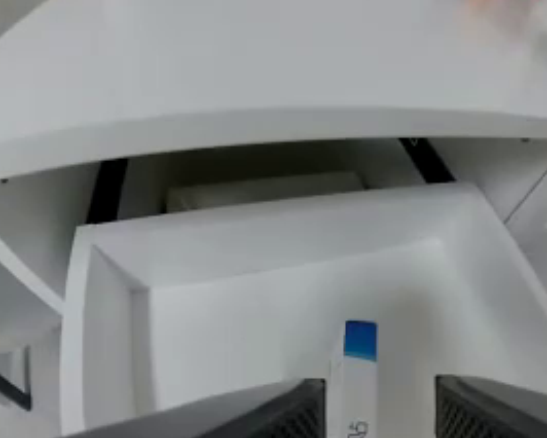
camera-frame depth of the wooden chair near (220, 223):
Not found
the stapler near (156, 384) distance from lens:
No stapler in this image
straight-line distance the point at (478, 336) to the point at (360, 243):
145 millimetres
